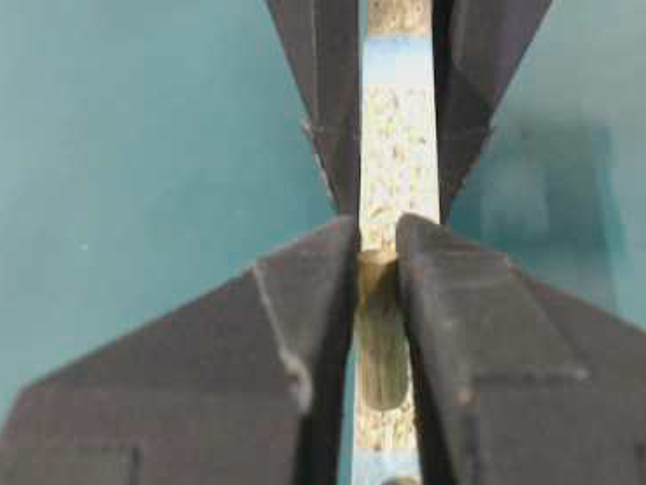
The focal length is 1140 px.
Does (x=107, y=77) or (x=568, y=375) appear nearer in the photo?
(x=568, y=375)

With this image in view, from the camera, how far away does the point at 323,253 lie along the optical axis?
0.135 metres

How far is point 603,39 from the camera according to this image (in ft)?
1.153

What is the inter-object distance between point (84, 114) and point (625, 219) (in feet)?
0.497

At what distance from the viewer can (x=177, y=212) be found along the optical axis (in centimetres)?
29.1

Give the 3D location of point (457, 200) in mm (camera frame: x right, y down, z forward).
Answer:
(36, -11, 306)

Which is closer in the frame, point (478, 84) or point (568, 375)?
point (568, 375)

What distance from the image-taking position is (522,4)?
0.279 metres

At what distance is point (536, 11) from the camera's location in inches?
11.03

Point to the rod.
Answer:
(375,337)

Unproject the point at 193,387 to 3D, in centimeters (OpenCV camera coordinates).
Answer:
(-1.0, 1.2, 9.2)

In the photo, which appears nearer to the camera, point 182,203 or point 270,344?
point 270,344

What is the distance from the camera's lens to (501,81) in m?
0.286

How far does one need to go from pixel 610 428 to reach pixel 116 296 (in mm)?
203

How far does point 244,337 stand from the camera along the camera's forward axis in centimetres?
10.4

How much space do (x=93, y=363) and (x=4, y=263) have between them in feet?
0.630

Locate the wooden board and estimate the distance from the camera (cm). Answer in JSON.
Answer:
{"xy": [400, 137], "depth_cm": 24.4}

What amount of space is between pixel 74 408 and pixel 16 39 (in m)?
0.284

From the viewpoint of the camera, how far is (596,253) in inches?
11.34
